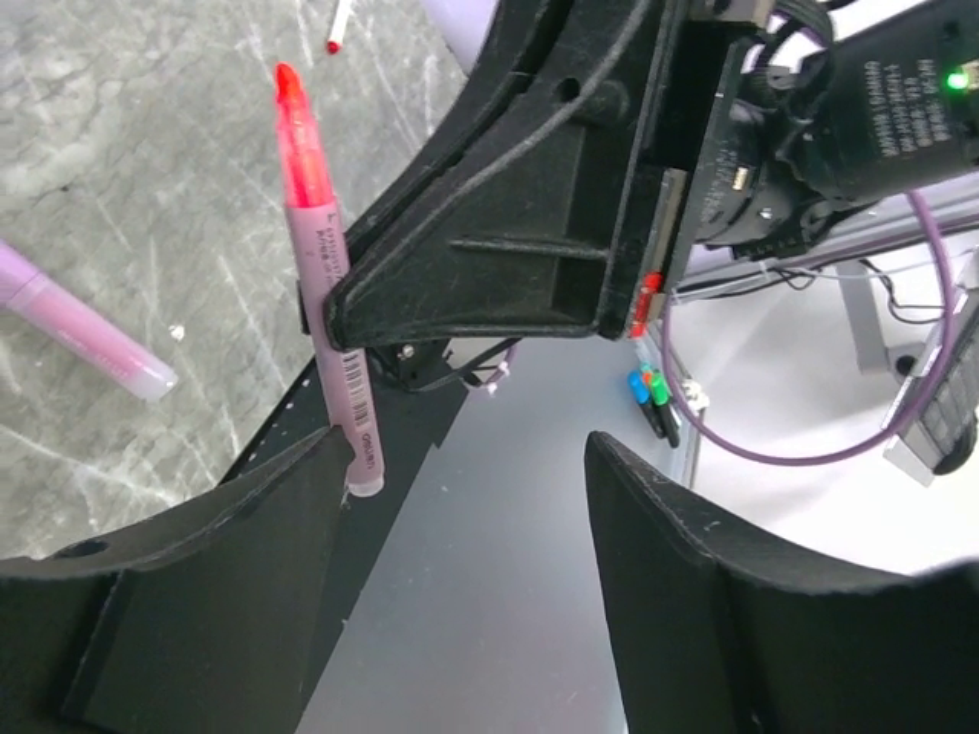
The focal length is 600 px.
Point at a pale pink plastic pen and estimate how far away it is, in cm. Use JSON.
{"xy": [28, 291], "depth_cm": 27.0}
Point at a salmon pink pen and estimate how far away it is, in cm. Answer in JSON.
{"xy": [317, 243], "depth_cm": 12.4}
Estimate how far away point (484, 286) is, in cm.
15.6
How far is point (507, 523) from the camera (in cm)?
52.5
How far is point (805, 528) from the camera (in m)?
1.18
